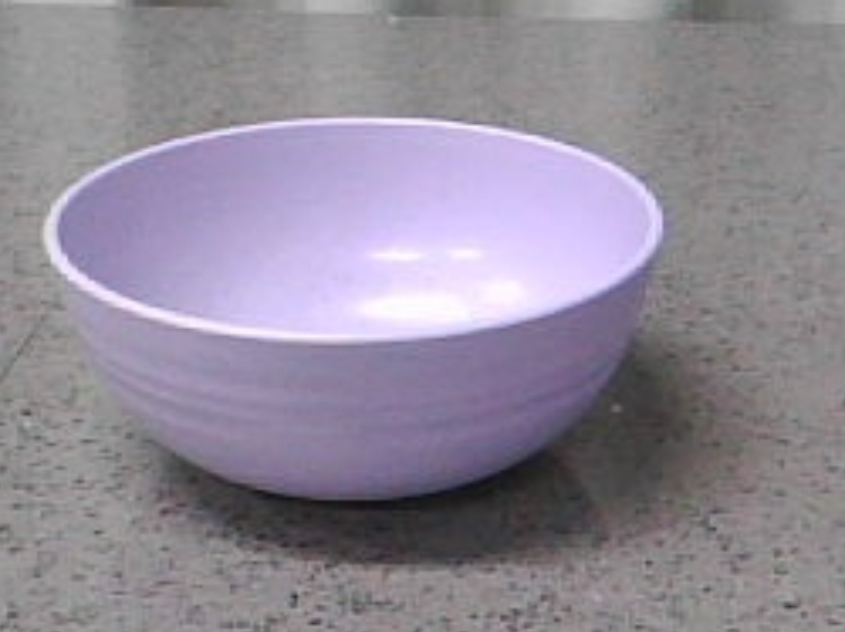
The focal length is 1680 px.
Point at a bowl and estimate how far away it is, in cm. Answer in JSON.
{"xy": [356, 299], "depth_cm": 42.6}
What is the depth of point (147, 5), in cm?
78.3
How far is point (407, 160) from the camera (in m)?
0.426
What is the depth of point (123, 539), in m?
0.357
